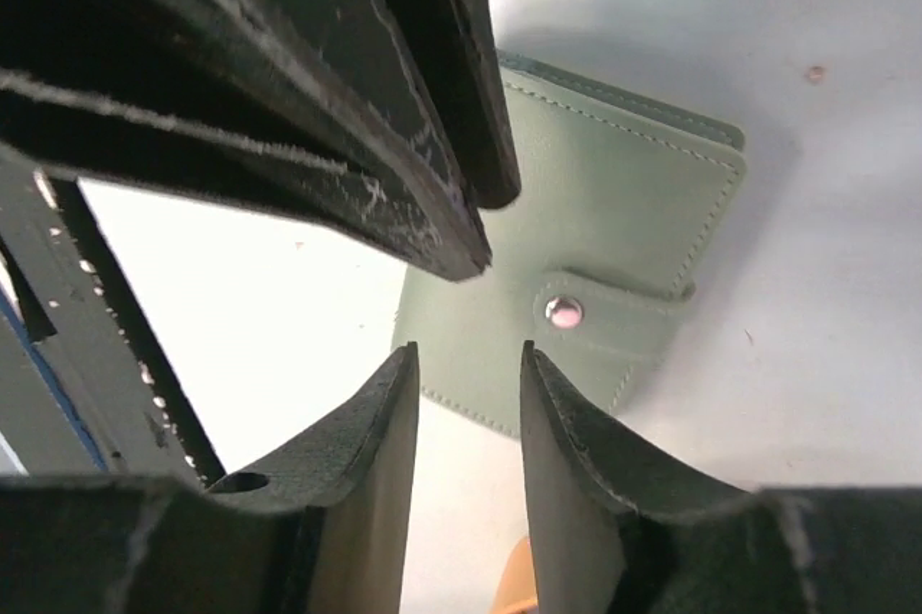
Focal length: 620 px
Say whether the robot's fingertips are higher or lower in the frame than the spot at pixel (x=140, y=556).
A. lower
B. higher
B
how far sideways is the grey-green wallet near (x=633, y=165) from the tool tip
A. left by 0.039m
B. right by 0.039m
B
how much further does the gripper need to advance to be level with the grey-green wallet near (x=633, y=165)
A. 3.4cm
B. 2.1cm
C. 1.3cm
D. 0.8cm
A
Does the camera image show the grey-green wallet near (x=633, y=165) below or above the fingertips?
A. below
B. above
B
